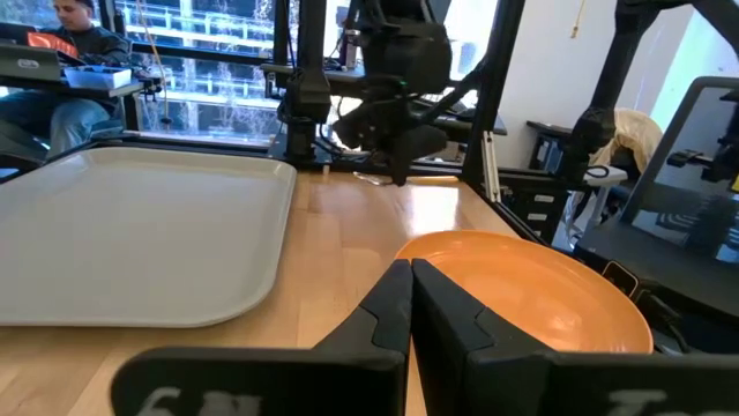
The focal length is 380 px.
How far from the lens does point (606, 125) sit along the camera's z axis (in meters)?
0.736

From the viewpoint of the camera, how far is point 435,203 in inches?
25.51

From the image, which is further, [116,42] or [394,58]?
[116,42]

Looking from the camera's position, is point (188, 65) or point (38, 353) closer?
point (38, 353)

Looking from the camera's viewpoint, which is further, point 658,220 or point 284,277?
point 658,220

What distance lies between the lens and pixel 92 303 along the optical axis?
0.318 metres

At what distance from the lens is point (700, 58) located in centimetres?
237.7

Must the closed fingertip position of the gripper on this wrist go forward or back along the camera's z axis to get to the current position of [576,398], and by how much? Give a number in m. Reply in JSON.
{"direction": "back", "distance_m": 0.074}

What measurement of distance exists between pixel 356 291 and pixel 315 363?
13.97 inches

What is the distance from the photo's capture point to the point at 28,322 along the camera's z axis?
0.272 metres

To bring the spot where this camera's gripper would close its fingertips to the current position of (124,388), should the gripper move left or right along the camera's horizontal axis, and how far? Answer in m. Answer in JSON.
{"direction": "left", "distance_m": 0.034}

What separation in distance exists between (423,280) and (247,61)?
3006mm

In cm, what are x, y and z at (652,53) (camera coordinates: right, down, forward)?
(191.5, -107.4, 252.4)

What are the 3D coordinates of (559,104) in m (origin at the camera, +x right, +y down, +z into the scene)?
(1.342, -0.764, 2.668)

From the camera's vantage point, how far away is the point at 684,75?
245.5 centimetres

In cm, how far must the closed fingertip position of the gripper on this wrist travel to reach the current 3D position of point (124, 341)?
28.0

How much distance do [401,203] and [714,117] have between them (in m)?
1.096

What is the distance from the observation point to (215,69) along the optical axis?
8.867 feet

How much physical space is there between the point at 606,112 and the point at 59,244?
0.905 m

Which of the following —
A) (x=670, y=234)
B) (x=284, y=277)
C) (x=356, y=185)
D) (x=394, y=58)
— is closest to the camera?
(x=284, y=277)

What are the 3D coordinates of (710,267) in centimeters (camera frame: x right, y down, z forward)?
(97.4, 16.3, 106.5)

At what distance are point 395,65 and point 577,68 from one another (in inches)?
105.77

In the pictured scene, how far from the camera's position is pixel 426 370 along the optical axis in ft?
0.283

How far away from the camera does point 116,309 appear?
0.317 m

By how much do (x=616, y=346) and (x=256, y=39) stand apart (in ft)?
9.607

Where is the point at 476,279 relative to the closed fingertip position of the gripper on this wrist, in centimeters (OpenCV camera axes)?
(11.0, 5.9, 32.2)

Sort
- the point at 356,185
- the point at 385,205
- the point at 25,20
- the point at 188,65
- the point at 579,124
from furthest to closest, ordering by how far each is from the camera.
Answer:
the point at 188,65 > the point at 25,20 > the point at 579,124 > the point at 356,185 > the point at 385,205
